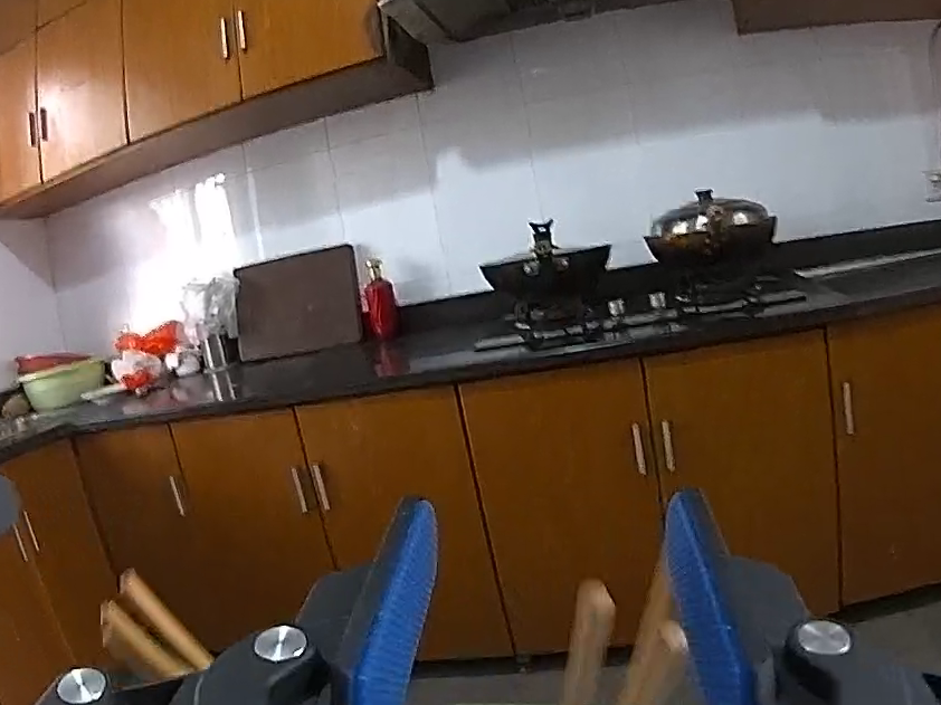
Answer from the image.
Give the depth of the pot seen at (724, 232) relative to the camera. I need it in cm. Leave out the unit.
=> 144.1
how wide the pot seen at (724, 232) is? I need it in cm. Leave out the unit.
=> 15.8
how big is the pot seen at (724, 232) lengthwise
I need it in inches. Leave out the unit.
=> 10.4
